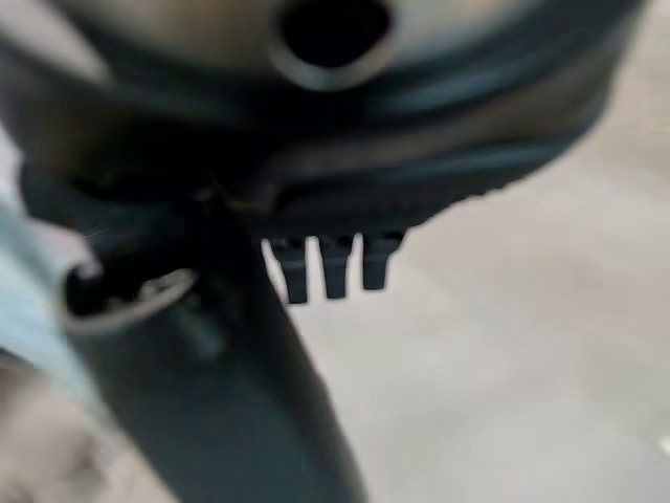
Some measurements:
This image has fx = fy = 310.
### Tell me the distance from the viewpoint to point (25, 68). Round it. Don't use digits.
four centimetres

### I'm wondering how far point (101, 92) is from point (584, 17). Round it. Don't use digits.
nine centimetres

### What's the distance from my viewpoint to point (278, 231)? Round it. Don't use digits.
seven centimetres

### What's the distance from my viewpoint to point (406, 125)? Round it. Don't use digits.
five centimetres

### Estimate the distance from the camera to point (258, 214). Round it. Don't use digits.
six centimetres

